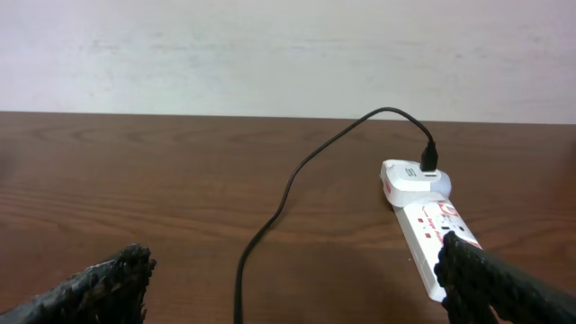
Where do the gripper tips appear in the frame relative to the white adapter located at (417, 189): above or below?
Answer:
The gripper tips appear below the white adapter located at (417, 189) in the frame.
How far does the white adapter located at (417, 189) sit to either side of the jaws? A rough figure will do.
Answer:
Lining my fingers up with the white adapter located at (417, 189) takes a sideways move of 15 centimeters right.
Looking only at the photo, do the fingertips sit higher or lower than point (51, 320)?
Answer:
In the photo, the fingertips appear higher than point (51, 320).
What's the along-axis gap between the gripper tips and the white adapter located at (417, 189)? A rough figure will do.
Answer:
The forward distance from the fingertips along the gripper's axis to the white adapter located at (417, 189) is 21 centimeters.
